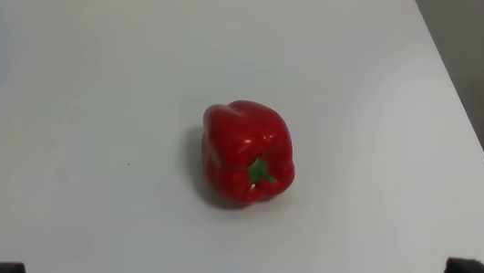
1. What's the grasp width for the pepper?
Approx. 7.3 cm.
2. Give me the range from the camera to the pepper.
Approx. 42.3 cm.
